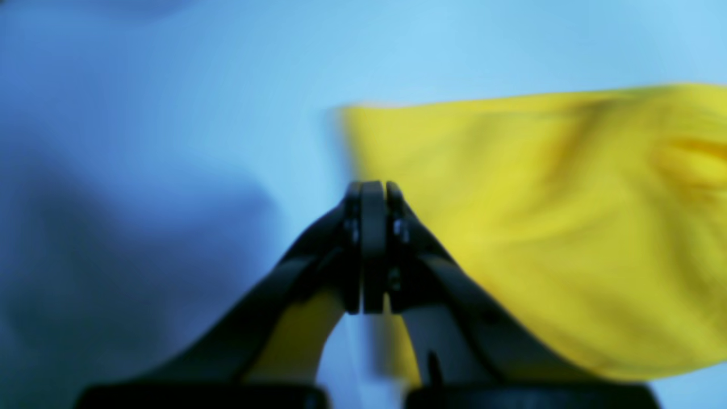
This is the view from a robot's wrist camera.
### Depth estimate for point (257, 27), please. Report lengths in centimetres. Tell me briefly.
Maybe 22.7 cm.

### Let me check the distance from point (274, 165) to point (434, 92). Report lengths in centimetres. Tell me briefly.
Around 12.2 cm, point to point.

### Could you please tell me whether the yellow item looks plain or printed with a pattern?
It looks plain, with no printed pattern visible.

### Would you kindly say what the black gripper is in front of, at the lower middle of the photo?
The black gripper is in front of part of a yellow, fabric-like item.

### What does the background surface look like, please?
A plain, light blue surface

